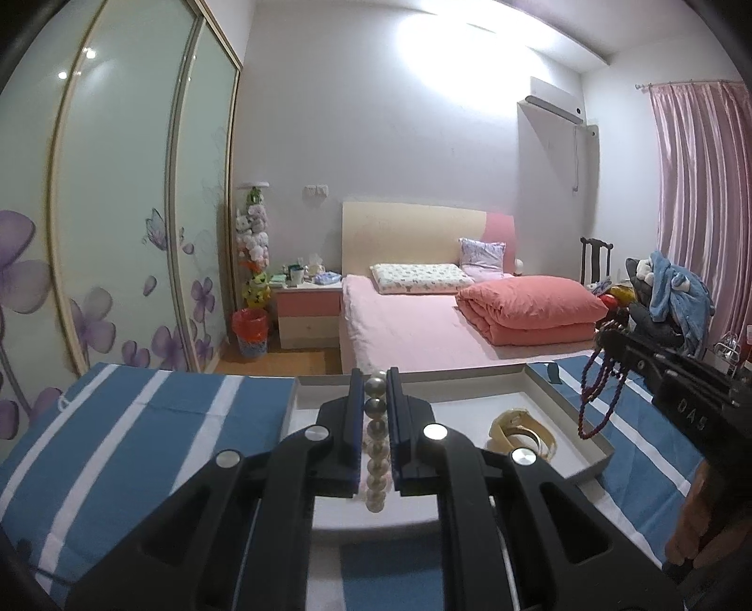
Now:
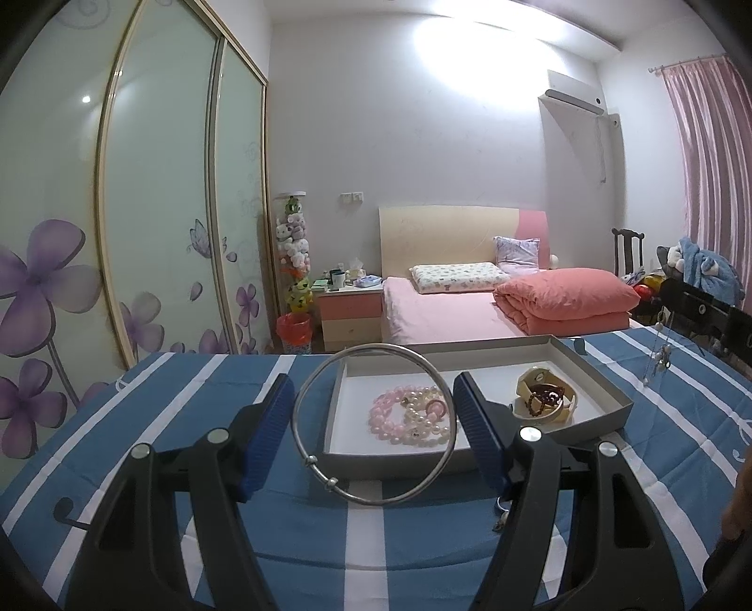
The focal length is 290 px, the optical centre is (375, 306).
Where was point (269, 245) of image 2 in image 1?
[228, 237]
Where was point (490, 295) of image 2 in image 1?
[452, 298]
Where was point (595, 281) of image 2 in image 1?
[563, 291]
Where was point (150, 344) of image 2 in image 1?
[101, 344]
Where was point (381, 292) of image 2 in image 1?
[340, 290]
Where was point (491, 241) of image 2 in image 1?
[456, 242]
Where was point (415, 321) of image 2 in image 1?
[373, 323]
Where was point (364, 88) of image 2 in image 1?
[339, 79]
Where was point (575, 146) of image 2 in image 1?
[550, 154]
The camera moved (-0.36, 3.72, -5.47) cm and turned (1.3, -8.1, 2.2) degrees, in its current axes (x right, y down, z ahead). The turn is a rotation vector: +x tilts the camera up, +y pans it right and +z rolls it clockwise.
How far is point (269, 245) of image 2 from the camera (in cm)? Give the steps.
Match in image 1: (228, 237)
Lens distortion: too large to triangulate
Depth ≈ 215.9 cm
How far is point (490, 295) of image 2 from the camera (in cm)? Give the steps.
Match in image 1: (452, 298)
Lens distortion: small
Corrected for the turn = (452, 298) rotated by (-1.3, 8.1, -2.2) degrees = (498, 300)
Shift in x = 498 - 490 = 8 px, too small to triangulate
Depth ≈ 175.3 cm
